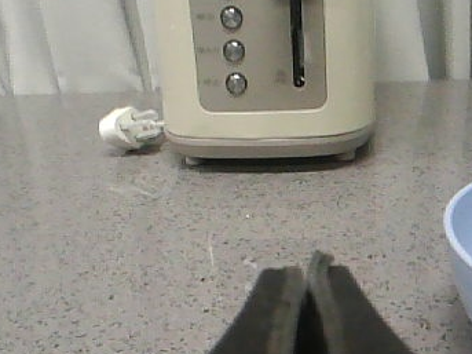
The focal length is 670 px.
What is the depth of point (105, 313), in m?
0.302
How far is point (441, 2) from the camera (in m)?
0.683
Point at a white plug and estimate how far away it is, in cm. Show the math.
Position in the image: (128, 127)
Edges: (131, 108), (131, 148)
Size in the image = 148 - 108 = 40 px
Physical size ~ 3.0 cm
Distance from the camera = focal length * physical size / size in the image = 670 * 3.0 / 40 = 50.2 cm
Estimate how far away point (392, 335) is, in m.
0.092
